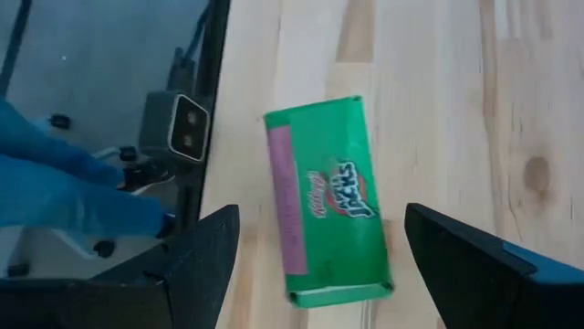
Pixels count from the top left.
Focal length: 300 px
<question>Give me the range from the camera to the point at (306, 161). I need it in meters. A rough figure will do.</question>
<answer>Roughly 0.11 m</answer>
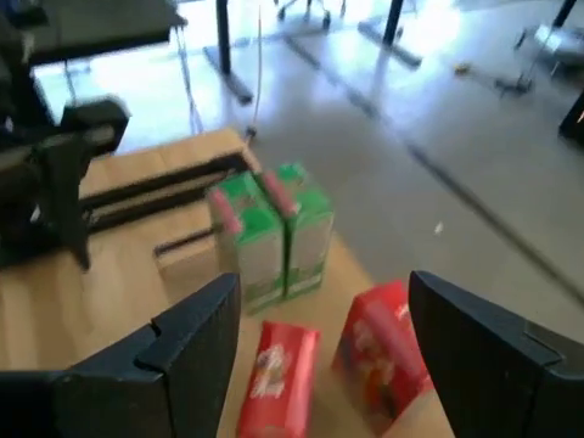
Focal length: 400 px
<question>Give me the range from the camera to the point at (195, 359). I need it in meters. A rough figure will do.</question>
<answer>Roughly 0.07 m</answer>
